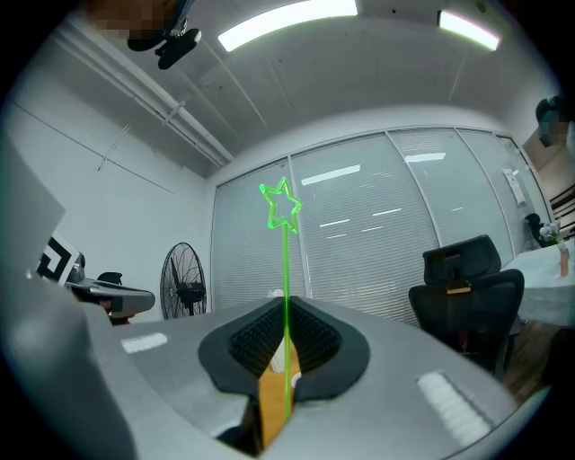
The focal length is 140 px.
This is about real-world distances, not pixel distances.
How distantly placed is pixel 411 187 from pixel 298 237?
3.635 feet

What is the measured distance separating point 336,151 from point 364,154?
0.286 m

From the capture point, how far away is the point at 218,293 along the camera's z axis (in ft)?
4.388

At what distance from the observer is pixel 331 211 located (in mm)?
1122

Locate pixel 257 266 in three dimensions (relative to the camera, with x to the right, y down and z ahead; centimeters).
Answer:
(-28.4, 34.9, 125.1)

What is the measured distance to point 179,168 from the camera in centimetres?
151.3

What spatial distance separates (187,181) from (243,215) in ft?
3.510

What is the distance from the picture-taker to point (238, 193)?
1604 millimetres

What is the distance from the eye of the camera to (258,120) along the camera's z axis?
75.09 inches

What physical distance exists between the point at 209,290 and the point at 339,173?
187.2cm

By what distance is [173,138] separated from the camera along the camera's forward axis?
56.76 inches

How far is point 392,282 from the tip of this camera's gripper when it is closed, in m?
1.097

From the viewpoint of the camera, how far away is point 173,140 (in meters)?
1.438

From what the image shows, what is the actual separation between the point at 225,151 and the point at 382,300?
2429 mm

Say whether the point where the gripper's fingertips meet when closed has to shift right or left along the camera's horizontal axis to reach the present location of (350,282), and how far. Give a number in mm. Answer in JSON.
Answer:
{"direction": "right", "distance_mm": 481}

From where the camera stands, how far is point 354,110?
1312 mm

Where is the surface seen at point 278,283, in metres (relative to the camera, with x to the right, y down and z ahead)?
(-0.073, 0.468, 1.134)

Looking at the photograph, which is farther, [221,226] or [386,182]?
[221,226]

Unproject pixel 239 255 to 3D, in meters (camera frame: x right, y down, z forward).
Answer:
(-0.498, 0.270, 1.360)

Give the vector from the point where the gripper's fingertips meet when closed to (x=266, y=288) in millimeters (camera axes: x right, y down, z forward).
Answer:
(-181, 481, 1055)

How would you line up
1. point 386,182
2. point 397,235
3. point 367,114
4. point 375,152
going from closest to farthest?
point 397,235 → point 386,182 → point 375,152 → point 367,114

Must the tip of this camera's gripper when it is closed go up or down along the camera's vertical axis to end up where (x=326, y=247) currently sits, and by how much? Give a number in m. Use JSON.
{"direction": "down", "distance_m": 0.090}

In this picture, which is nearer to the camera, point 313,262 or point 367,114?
point 313,262

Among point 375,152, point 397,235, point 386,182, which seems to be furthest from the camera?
point 375,152

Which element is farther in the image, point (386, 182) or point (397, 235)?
point (386, 182)

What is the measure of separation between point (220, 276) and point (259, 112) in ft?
6.980

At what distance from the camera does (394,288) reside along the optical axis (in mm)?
792
